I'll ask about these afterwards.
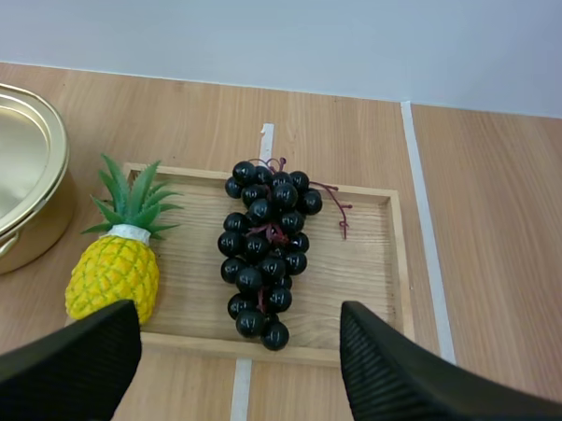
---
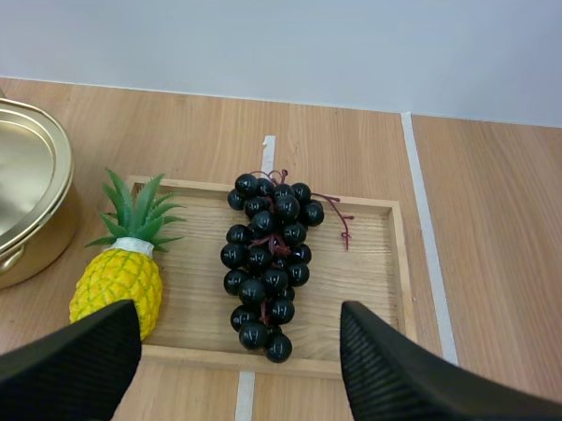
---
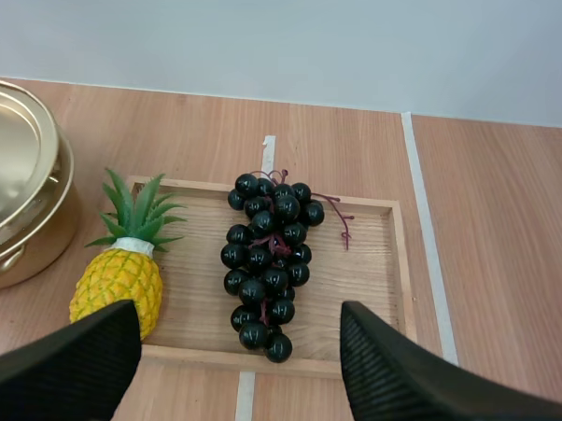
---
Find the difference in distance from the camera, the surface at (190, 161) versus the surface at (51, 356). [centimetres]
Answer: 31.7
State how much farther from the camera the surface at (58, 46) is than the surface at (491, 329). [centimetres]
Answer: 9.6
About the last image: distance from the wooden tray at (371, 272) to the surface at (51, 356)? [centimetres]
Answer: 28.2
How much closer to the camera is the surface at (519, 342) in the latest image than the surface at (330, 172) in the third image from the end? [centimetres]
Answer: 7.9
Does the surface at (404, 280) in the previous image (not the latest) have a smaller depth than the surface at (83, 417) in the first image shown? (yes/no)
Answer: No
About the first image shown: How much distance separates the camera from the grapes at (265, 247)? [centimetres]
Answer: 28.2
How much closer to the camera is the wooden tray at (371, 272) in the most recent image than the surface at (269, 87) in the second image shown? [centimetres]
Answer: 11.0
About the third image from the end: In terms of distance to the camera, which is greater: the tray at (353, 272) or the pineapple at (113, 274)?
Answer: tray
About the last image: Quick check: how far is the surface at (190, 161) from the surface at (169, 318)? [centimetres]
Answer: 17.3
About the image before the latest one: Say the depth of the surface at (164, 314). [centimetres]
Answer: 29.2
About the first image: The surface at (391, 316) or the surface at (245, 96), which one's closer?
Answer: surface at (391, 316)
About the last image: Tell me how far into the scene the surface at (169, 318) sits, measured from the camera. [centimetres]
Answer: 29.1
